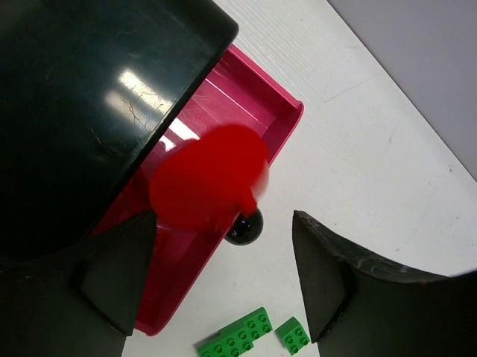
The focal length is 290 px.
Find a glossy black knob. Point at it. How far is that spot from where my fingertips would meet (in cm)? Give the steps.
Where the fingertips would meet: at (222, 214), depth: about 14.9 cm
Glossy black knob: at (246, 230), depth: about 18.9 cm
Forward = object depth - fingertip depth = 18.9 - 14.9 = 4.0 cm
Right of the fingertips: about 1.4 cm
Down from the fingertips: about 1.5 cm
Distance = sqrt(forward^2 + right^2 + down^2) = sqrt(4.0^2 + 1.4^2 + 1.5^2) = 4.5 cm
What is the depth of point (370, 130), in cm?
40.5
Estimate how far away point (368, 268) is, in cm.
7.2
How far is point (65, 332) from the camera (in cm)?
7.2
